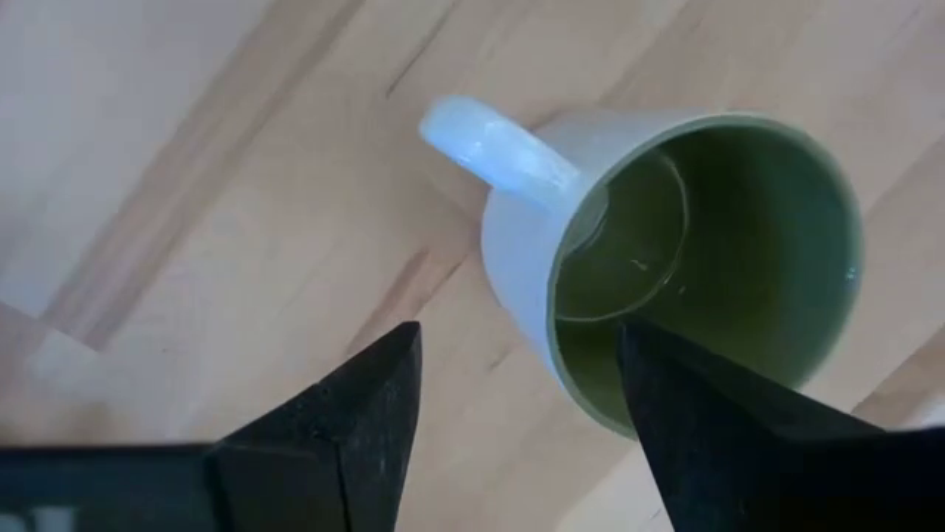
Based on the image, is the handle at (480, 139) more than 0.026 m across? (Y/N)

N

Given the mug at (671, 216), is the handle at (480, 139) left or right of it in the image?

Left

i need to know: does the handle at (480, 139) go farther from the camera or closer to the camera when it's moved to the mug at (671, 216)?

Farther

